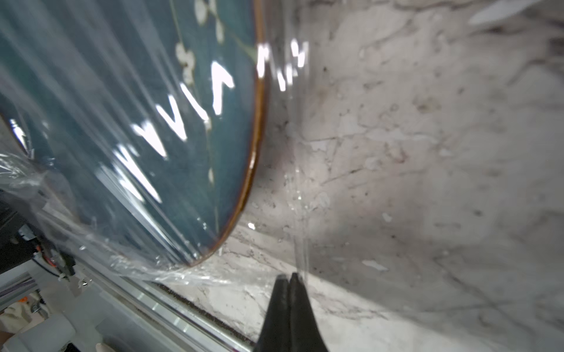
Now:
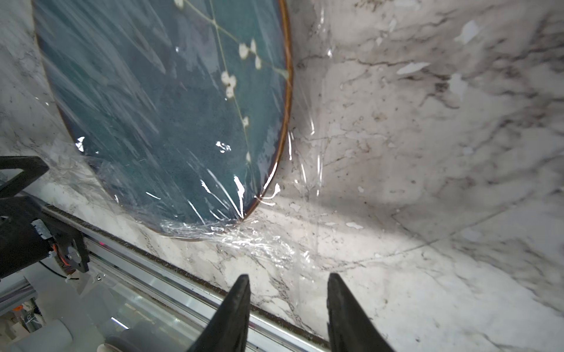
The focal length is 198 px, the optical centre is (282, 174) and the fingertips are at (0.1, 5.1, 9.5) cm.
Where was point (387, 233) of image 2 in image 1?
[425, 281]
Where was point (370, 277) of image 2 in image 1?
[393, 332]
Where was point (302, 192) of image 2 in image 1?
[298, 213]
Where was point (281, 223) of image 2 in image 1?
[273, 251]
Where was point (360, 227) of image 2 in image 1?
[384, 268]
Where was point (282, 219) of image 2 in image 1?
[273, 245]
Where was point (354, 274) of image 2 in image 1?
[371, 325]
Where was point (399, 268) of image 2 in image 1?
[440, 329]
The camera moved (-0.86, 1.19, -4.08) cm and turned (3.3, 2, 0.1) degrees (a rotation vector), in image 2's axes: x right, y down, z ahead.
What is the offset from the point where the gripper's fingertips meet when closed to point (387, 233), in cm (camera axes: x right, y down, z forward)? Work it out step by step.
In image 1: (425, 281)
Lens distortion: small
Without the rotation = (425, 281) rotated by (-3.3, -2, -0.1) degrees = (419, 293)
Disparity in y = 293 - 233 = 60 px
Pixels from centre = 293 - 174 = 119 px
Depth = (focal length * move down - pixels from centre * move ahead) / disparity = (198 * 1.19 - 119 * (-4.08)) / 60 = (235.62 - (-485.52)) / 60 = 721.14 / 60 = 12.0 cm
Right of the camera: about 6.4 cm
Down from the camera: about 3.3 cm
Offset = (right, down, depth) - fingertips = (6.4, 3.3, 12.0) - (0.1, 5.1, 9.5) = (6.3, -1.8, 2.5) cm
Between the fingers? no
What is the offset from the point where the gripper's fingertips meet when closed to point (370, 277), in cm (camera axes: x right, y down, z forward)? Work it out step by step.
In image 1: (393, 332)
Lens distortion: small
Without the rotation = (393, 332) rotated by (-3.3, -2, -0.1) degrees = (390, 348)
Disparity in y = 348 - 277 = 71 px
Pixels from centre = 348 - 174 = 174 px
Depth = (focal length * move down - pixels from centre * move ahead) / disparity = (198 * 1.19 - 174 * (-4.08)) / 71 = (235.62 - (-709.92)) / 71 = 945.54 / 71 = 13.3 cm
Right of the camera: about 5.9 cm
Down from the camera: about 6.4 cm
Offset = (right, down, depth) - fingertips = (5.9, 6.4, 13.3) - (0.1, 5.1, 9.5) = (5.8, 1.3, 3.8) cm
Between the fingers? no
